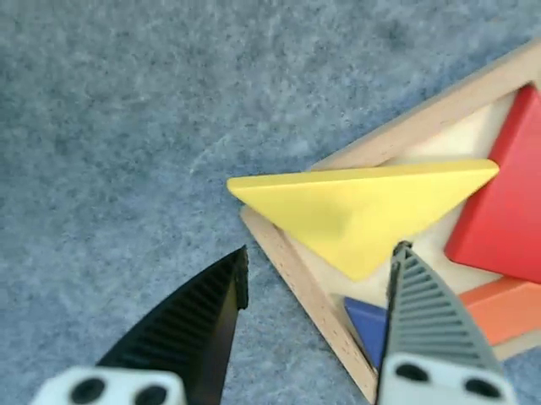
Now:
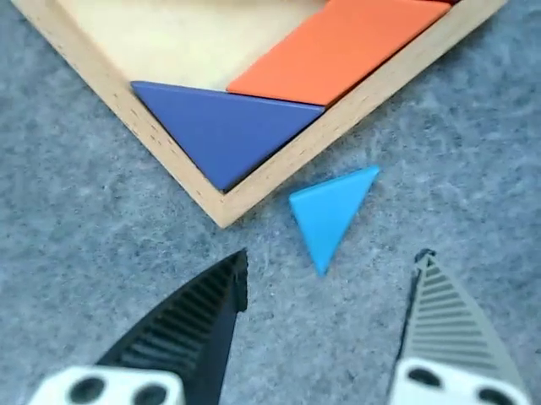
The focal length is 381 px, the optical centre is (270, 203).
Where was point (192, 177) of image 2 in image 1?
[364, 376]
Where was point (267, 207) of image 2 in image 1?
hidden
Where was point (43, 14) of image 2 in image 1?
[286, 261]
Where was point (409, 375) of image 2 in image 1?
on the gripper
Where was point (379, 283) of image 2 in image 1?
out of view
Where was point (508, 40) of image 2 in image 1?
out of view
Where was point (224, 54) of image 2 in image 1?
hidden
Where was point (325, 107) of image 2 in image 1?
hidden
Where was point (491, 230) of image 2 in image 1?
out of view
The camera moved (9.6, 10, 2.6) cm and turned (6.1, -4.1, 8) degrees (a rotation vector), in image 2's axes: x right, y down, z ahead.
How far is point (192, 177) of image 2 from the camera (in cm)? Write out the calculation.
In image 1: (364, 376)
Lens distortion: small
Corrected for the turn = (364, 376) rotated by (-6.1, 4.1, -8) degrees = (428, 414)
Shift in y = 414 − 177 = 237 px
Pixels from centre = 414 − 203 = 211 px
Depth = (focal length × move down − pixels from centre × move ahead) ÷ shift = (381 × 10 − 211 × 2.6) ÷ 237 = (3810 − 548.6) ÷ 237 = 3261.4 ÷ 237 = 13.8 cm
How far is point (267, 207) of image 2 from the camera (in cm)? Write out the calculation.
In image 1: hidden, so can't triangulate
Depth ≈ 15.0 cm
